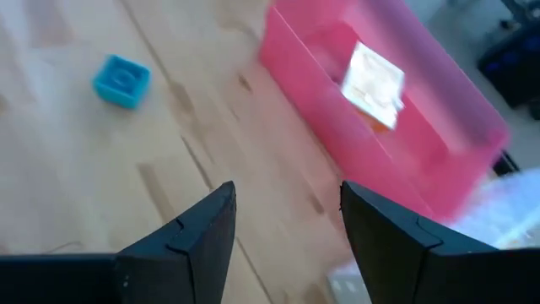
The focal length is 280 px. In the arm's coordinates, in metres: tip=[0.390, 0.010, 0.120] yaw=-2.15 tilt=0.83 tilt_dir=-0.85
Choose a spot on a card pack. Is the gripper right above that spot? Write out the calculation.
Card pack: pixel (374, 84)
Spot straight below the gripper: (235, 239)
Offset right in the image ≈ 0.135 m
Offset up in the image ≈ 0.160 m
Image right, in the arm's axes = (cos(yaw), sin(yaw)) = (cos(-2.15), sin(-2.15)) = (-0.547, -0.837)
Image up, in the arm's axes = (-sin(yaw), cos(yaw)) = (0.837, -0.547)
Move = offset right × image right + offset up × image up = 0.135 × (-0.547, -0.837) + 0.160 × (0.837, -0.547) = (0.060, -0.201) m
New position = tip + move = (0.390, 0.010) + (0.060, -0.201) = (0.450, -0.191) m
Length of the move = √(0.060² + (-0.201)²) = 0.210 m
Lined up (within 0.02 m)? 0.210 ≥ 0.02, so no
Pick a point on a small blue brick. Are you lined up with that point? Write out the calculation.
Small blue brick: pixel (121, 80)
Spot straight below the gripper: (235, 239)
Offset right in the image ≈ -0.104 m
Offset up in the image ≈ 0.116 m
Image right, in the arm's axes = (cos(yaw), sin(yaw)) = (cos(-2.15), sin(-2.15)) = (-0.547, -0.837)
Image up, in the arm's axes = (-sin(yaw), cos(yaw)) = (0.837, -0.547)
Move = offset right × image right + offset up × image up = -0.104 × (-0.547, -0.837) + 0.116 × (0.837, -0.547) = (0.154, 0.024) m
New position = tip + move = (0.390, 0.010) + (0.154, 0.024) = (0.544, 0.034) m
Length of the move = √(0.154² + 0.024²) = 0.156 m
Lined up (within 0.02 m)? 0.156 ≥ 0.02, so no
